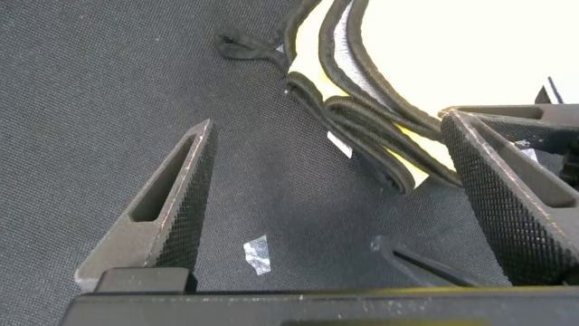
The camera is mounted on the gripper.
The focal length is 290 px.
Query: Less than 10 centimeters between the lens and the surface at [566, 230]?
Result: yes
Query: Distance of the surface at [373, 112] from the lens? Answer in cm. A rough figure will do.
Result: around 19 centimeters
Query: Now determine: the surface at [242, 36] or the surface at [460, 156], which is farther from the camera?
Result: the surface at [242, 36]
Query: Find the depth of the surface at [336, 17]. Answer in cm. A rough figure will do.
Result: around 19 centimeters
